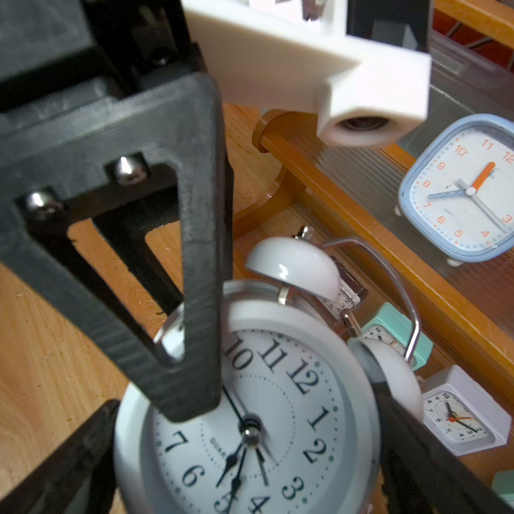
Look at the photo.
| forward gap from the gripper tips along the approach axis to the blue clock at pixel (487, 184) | 15 cm |
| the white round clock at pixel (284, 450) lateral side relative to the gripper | right |
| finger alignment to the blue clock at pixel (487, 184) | right by 18 cm / up by 3 cm |
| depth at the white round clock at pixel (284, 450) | 9 cm |
